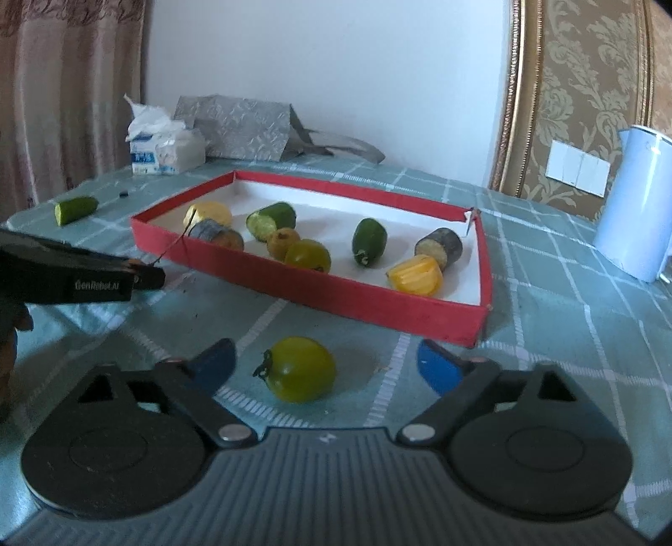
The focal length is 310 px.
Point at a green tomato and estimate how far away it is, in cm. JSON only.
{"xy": [301, 375], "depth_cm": 14.1}
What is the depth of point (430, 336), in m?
0.198
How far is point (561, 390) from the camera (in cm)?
6.3
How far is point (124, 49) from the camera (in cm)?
78.5
